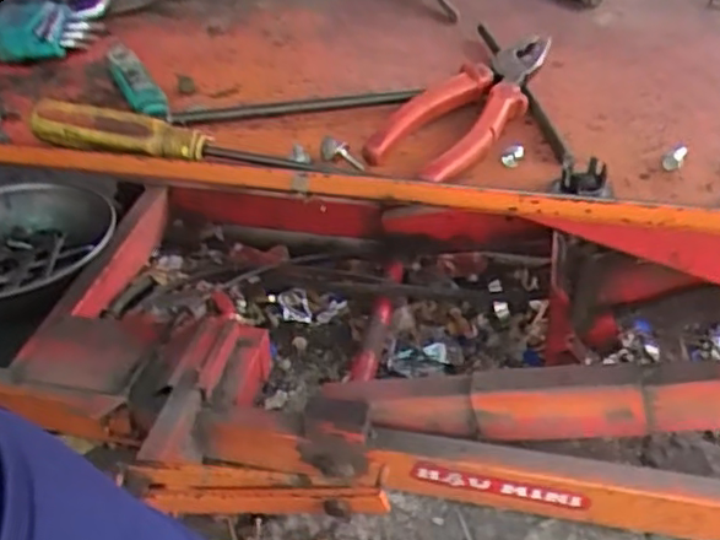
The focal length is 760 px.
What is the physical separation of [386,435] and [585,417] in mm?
186

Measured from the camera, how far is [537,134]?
1.599 feet

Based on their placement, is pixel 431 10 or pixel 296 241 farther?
pixel 296 241

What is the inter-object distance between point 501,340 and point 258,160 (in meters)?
0.55

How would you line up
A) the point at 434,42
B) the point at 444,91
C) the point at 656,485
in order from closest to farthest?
1. the point at 444,91
2. the point at 434,42
3. the point at 656,485

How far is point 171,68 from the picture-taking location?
0.57 metres

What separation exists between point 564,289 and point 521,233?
187mm

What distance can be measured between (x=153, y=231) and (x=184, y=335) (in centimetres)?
28.9

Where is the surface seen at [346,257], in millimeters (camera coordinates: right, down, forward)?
(-18, -17, 1030)

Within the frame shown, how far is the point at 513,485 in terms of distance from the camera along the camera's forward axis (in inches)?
28.25

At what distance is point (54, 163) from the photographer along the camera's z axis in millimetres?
474

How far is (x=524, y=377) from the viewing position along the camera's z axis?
0.70 meters

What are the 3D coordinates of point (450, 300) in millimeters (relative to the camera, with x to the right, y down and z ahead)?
(113, 37, 949)

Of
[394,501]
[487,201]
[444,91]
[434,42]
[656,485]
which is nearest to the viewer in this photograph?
[487,201]

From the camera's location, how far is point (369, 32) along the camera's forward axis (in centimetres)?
62.5

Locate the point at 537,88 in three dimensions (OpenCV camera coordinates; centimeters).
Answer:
(12.0, -12.2, 51.4)

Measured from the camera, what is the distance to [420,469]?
73.6cm

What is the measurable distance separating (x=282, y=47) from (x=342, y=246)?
484 mm

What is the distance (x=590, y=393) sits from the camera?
0.68m

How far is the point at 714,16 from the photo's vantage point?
625mm

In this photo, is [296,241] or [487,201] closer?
[487,201]

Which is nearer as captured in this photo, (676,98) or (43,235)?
(676,98)

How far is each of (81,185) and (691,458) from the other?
33.45 inches
